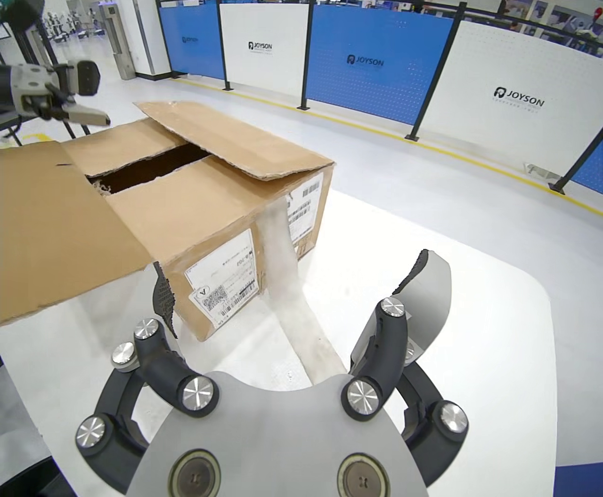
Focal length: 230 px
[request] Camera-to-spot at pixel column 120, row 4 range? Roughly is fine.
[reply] Approx. 10 ft
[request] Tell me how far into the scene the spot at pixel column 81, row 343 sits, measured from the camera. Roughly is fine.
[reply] Approx. 1 ft
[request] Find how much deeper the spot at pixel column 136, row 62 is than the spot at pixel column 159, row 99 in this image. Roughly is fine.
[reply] Approx. 2 ft
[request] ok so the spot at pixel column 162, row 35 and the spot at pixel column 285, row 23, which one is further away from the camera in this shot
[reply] The spot at pixel column 162, row 35
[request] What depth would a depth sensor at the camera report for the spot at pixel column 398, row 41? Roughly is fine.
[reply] Approx. 7 ft
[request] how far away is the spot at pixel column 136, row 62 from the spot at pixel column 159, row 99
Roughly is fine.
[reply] Approx. 5 ft
